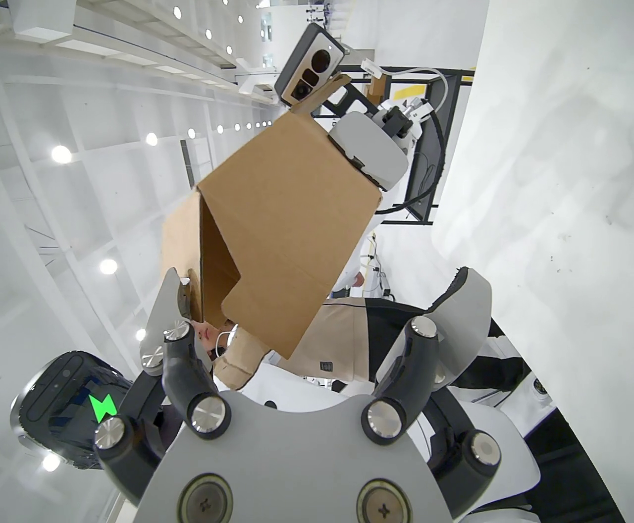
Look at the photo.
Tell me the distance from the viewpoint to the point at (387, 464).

5.2 centimeters

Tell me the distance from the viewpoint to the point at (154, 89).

368.8 centimeters

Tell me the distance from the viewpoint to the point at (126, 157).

342.1 centimeters

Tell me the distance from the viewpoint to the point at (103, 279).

317.3 centimeters

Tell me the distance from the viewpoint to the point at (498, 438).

36.9 centimeters

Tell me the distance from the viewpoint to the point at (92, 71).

283.2 centimeters

